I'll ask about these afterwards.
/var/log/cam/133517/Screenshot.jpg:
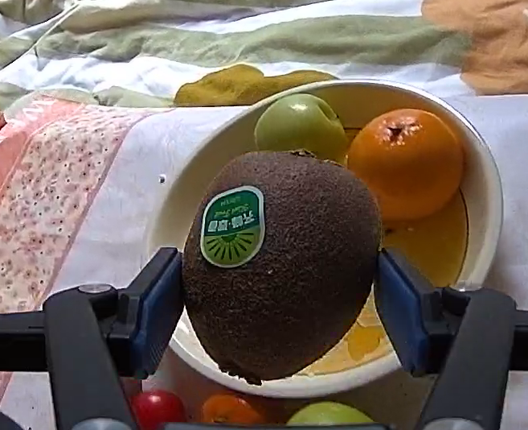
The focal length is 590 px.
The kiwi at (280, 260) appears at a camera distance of 5 inches.
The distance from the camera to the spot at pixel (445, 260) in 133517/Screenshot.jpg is 12 inches.
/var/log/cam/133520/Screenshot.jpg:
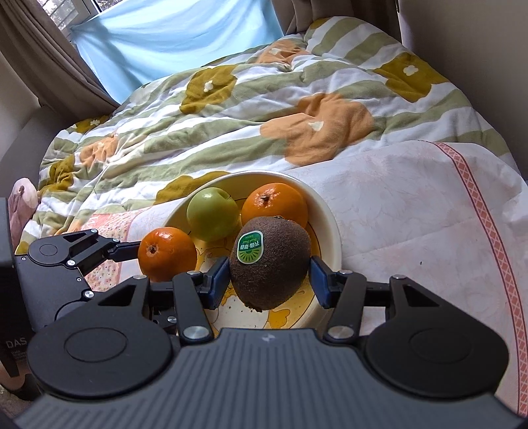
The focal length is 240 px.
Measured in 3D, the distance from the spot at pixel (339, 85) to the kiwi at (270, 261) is 26 inches.
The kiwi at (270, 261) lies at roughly 5 inches from the camera.
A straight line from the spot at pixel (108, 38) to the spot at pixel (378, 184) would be 65 inches long.
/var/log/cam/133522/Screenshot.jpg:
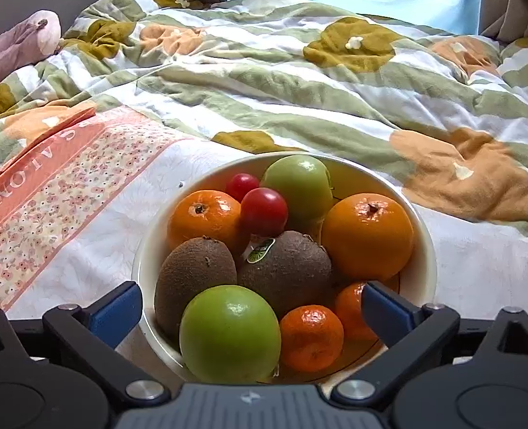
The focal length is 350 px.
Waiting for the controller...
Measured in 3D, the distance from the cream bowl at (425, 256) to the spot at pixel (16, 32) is 53 inches.
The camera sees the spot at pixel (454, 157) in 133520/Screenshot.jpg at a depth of 9 inches.
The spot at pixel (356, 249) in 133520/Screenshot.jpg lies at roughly 9 inches from the camera.
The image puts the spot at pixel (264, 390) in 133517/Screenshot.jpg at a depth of 11 inches.
